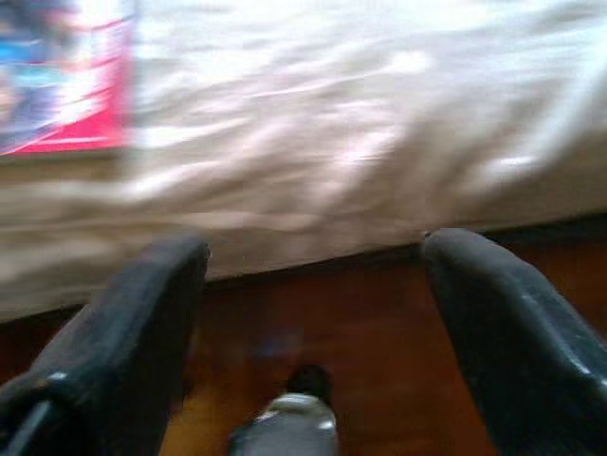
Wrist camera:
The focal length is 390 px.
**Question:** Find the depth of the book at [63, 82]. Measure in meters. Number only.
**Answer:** 0.285

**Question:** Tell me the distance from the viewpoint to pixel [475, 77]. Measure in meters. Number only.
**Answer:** 0.324

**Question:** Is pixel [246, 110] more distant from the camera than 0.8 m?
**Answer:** Nope.

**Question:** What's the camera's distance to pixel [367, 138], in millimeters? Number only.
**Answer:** 317

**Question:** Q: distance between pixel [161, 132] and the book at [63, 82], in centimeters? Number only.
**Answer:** 8.1

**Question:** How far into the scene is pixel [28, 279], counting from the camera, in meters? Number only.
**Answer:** 0.317

